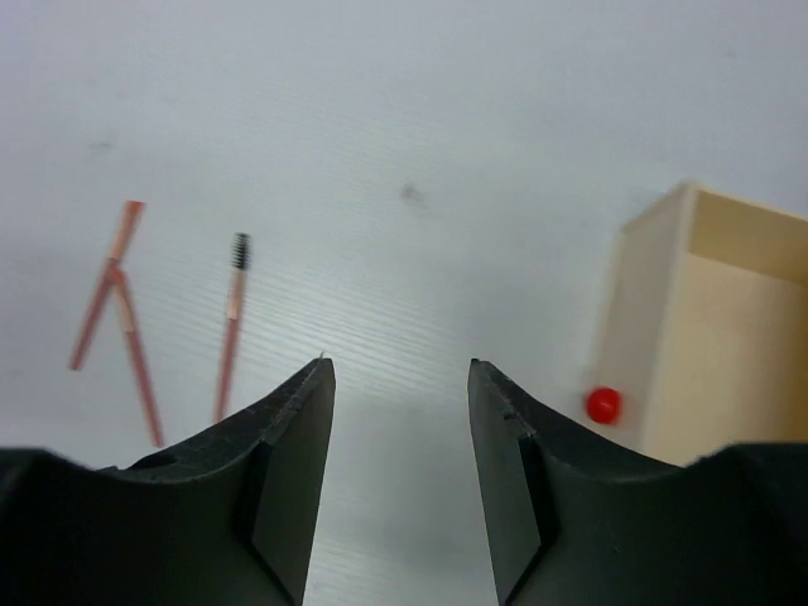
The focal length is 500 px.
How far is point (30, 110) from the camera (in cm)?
30.6
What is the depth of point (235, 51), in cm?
31.8
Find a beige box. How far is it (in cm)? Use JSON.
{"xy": [707, 328], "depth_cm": 29.6}
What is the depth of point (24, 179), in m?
0.30
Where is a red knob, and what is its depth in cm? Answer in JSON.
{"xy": [604, 405], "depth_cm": 24.6}
